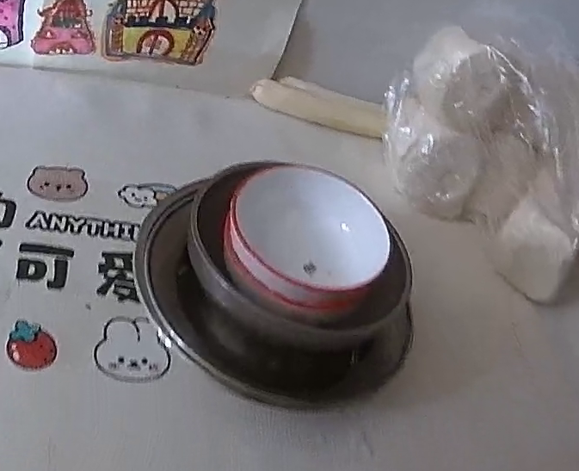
What's the depth of the worktop at (172,459) in this frame (inches)?
Answer: 11.4 inches
How much distance separates the camera from the spot at pixel (20,157) (inches)?
Answer: 15.9 inches
Distance between the worktop at (172,459) and the spot at pixel (343,145) please
In inches, please.
Answer: 12.7 inches
Tell me how far it is between the spot at pixel (384,140) and the spot at pixel (64,424). In inches, please.
Answer: 13.2 inches
distance from the spot at pixel (230,396) to the spot at pixel (460,201) (inches)?
Answer: 10.5 inches
More than 49 inches between the camera and the spot at pixel (343,145)?
Answer: no
